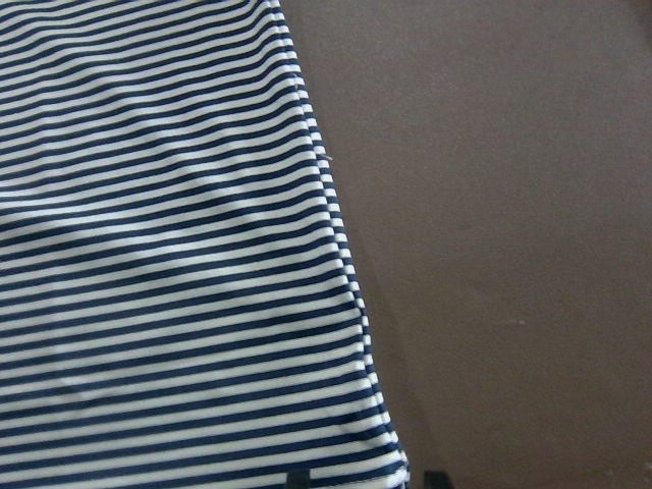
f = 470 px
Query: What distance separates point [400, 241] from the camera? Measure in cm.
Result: 17.8 centimetres
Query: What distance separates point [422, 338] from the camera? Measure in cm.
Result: 16.9 centimetres
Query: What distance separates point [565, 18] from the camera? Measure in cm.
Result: 19.1 centimetres
